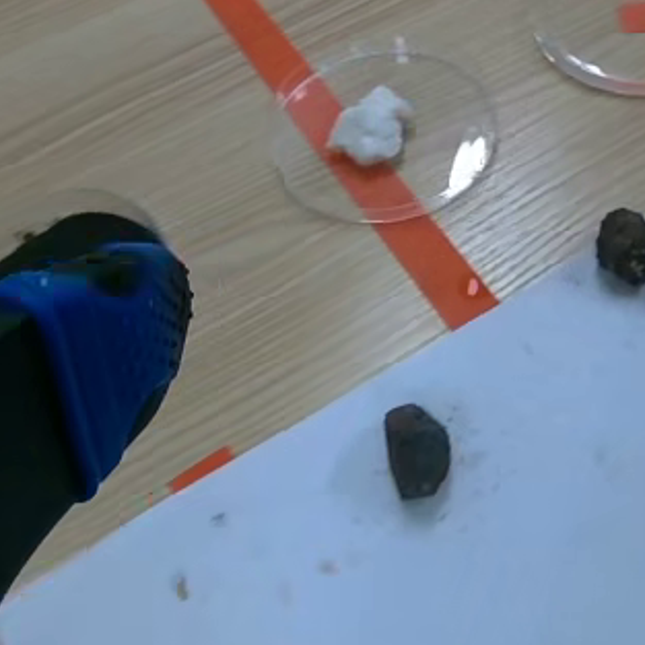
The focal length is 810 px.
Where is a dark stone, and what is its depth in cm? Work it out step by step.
Position in the image: (419, 439)
Endpoints: (411, 404), (426, 495)
Size in pixels = √((426 - 411)² + (495 - 404)²) = 92 px
True size ≈ 2.7 cm
Distance from the camera = focal length · true size / size in pixels = 810 · 2.7 / 92 = 23.8 cm
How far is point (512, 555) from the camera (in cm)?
23.5
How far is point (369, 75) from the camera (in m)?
0.35
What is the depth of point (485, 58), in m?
0.35
